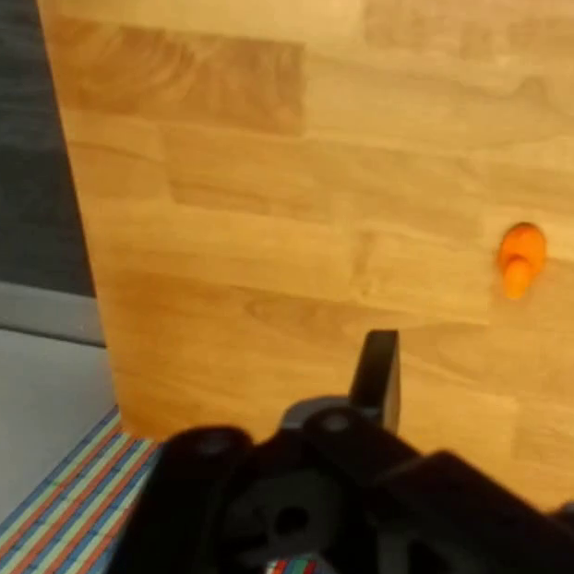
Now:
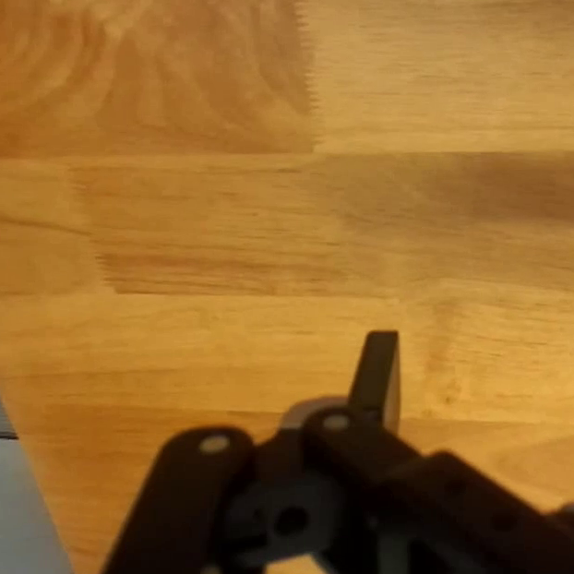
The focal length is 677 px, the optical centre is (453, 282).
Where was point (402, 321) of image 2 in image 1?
[342, 240]
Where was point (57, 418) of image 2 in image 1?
[125, 278]
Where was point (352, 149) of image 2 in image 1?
[323, 139]
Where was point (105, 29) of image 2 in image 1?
[194, 55]
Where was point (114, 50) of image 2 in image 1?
[197, 66]
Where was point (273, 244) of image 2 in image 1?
[272, 186]
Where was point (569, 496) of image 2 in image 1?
[432, 363]
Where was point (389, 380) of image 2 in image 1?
on the gripper
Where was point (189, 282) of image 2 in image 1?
[220, 203]
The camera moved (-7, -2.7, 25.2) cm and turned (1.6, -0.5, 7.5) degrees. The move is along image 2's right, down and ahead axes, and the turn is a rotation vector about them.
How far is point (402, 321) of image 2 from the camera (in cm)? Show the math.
In image 1: (342, 240)
Lens distortion: small
With the camera's turn undone = (342, 240) rotated by (-1.6, 0.5, -7.5) degrees = (345, 273)
Disparity in x = 345 - 402 = -57 px
Pixels from centre = 345 - 453 = -108 px
Depth = (focal length * move right - pixels from centre * move ahead) / disparity = (677 * (-7) - (-108) * 25.2) / (-57) = (-4739 - (-2721.6)) / (-57) = -2017.4 / (-57) = 35.4 cm
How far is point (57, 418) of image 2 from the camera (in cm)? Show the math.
In image 1: (125, 278)
Lens distortion: small
With the camera's turn undone = (125, 278) rotated by (-1.6, 0.5, -7.5) degrees = (135, 339)
Disparity in y = 339 - 418 = -79 px
Pixels from centre = 339 - 282 = 57 px
Depth = (focal length * move down - pixels from centre * move ahead) / disparity = (677 * (-2.7) - 57 * 25.2) / (-79) = (-1827.9 - 1436.4) / (-79) = -3264.3 / (-79) = 41.3 cm
